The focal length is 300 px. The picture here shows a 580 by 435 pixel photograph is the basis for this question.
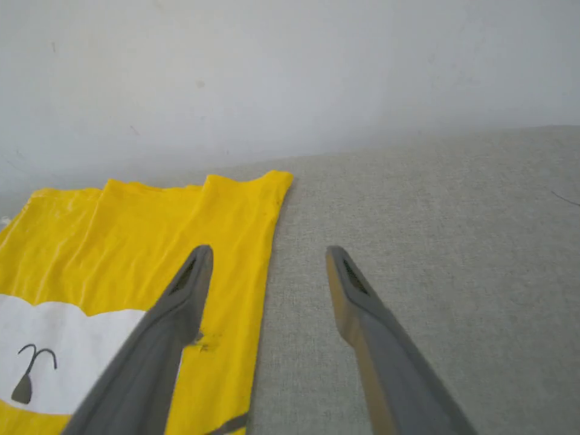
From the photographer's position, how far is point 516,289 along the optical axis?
0.203 metres

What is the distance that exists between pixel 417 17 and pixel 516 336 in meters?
0.302

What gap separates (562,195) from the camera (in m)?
0.251

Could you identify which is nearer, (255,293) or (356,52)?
(255,293)

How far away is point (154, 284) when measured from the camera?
0.239m

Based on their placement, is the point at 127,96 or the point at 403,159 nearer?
the point at 403,159

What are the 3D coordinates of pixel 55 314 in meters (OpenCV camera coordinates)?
(-0.197, 0.082, 0.235)

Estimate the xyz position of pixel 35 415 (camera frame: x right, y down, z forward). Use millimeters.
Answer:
(-173, 136, 186)

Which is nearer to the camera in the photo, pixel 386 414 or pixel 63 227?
pixel 386 414

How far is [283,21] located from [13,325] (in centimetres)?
38.0

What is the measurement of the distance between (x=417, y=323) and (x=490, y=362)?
1.70 inches

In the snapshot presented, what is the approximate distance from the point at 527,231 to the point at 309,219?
0.165m

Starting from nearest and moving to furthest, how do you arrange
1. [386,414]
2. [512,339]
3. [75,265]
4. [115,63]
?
[386,414] → [512,339] → [75,265] → [115,63]

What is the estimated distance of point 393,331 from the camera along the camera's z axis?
0.240 ft

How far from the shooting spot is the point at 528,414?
0.159m

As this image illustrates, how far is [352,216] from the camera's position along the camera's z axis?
260 mm

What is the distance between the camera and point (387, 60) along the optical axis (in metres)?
0.341

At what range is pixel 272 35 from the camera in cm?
31.6

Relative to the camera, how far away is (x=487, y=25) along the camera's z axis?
1.028 feet

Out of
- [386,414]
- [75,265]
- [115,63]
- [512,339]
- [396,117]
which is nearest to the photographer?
[386,414]

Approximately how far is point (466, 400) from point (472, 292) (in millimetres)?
68

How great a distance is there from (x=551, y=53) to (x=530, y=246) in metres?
0.263

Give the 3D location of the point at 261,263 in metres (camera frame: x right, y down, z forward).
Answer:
(-0.023, 0.037, 0.238)
